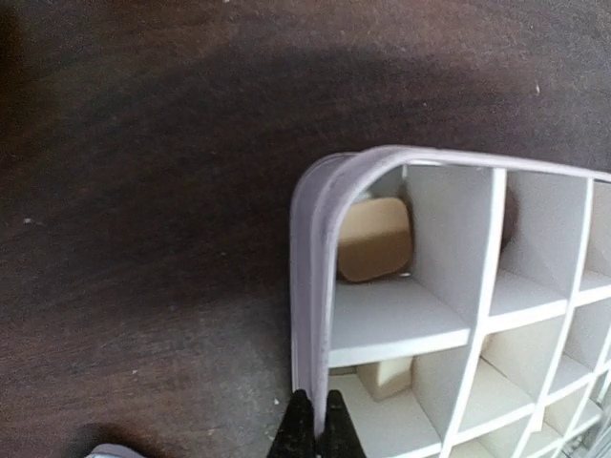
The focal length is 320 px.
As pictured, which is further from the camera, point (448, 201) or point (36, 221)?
point (36, 221)

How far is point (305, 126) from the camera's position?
137 millimetres

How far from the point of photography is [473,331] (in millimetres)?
78

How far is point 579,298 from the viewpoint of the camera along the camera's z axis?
9.1 cm

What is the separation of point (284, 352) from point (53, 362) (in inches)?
4.79

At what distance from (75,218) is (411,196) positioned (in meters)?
0.144

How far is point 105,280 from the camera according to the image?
123mm

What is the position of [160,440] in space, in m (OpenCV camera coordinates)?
(-0.081, 0.107, 0.134)

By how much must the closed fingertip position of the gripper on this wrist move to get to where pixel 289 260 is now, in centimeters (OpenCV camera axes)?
(-1.1, -4.3, 4.7)

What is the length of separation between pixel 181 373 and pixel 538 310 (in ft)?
0.491

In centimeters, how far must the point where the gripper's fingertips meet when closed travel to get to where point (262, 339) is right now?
5.4

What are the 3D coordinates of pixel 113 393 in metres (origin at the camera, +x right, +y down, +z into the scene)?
(-0.101, 0.078, 0.127)

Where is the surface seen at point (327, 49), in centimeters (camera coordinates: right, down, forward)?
(0.7, -9.0, 13.5)

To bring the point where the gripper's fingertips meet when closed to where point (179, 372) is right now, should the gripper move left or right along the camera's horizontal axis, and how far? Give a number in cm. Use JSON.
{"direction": "left", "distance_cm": 6.5}

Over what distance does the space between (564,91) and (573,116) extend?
0.068 feet

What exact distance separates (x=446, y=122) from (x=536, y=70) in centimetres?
10.2

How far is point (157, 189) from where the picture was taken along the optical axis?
12.6cm

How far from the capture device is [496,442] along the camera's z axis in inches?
4.46

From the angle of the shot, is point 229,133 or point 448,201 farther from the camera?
point 229,133

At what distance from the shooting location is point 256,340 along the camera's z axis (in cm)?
14.1

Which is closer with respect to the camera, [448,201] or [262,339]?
[448,201]

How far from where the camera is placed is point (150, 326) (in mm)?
129

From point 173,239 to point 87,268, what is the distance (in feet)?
0.148

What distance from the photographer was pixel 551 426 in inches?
4.85

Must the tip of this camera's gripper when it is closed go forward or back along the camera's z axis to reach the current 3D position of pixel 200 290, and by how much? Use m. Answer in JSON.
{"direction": "forward", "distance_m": 0.040}
